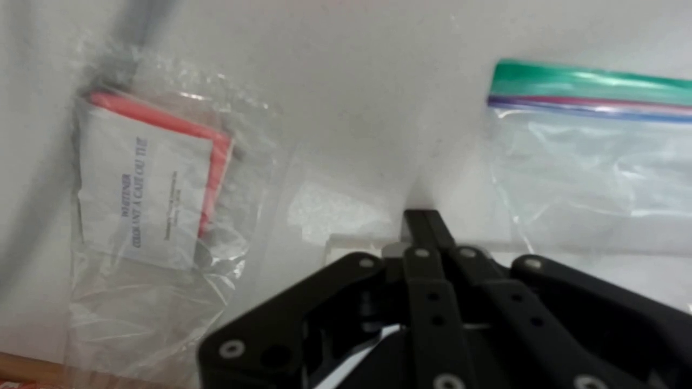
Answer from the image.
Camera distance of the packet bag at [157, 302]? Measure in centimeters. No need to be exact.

17 cm

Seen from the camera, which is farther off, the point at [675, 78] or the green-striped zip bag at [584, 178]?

The green-striped zip bag at [584, 178]

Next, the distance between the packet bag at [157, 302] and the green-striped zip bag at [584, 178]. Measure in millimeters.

190 mm

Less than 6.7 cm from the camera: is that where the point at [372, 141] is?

No

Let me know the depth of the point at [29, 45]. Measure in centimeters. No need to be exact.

12 cm

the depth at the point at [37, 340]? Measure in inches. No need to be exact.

8 in

